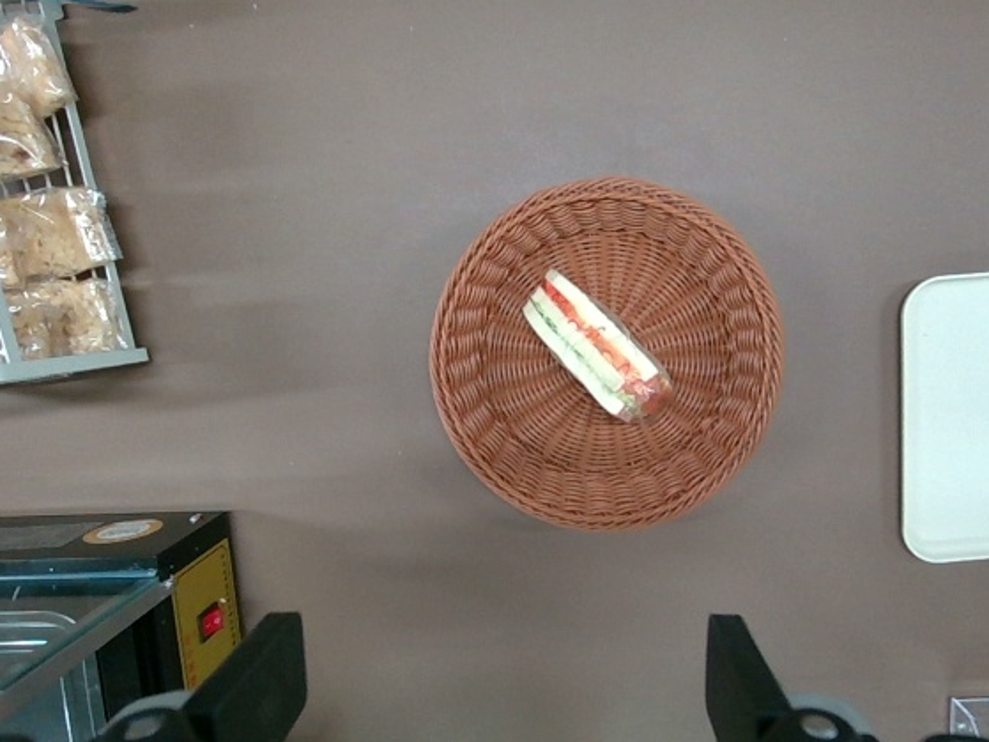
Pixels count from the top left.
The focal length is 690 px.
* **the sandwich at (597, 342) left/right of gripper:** right
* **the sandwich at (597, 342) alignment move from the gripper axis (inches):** right by 1.6, up by 1.5
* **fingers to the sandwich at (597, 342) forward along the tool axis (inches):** 14.6
